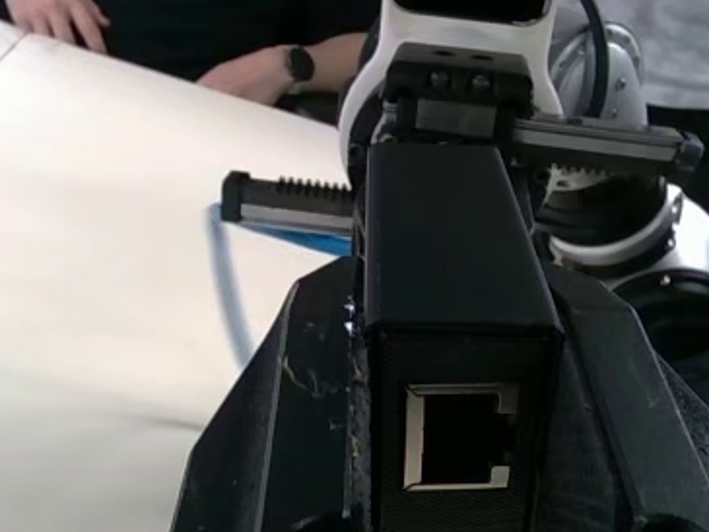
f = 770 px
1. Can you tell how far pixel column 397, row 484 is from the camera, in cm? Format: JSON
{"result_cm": 7.8}
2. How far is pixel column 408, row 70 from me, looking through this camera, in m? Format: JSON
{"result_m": 0.176}
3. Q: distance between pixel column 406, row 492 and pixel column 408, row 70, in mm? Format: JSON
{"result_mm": 119}
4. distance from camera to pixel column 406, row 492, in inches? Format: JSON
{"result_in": 3.1}
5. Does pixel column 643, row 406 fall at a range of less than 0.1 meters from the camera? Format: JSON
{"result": true}
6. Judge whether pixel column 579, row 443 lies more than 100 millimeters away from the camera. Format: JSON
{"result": false}
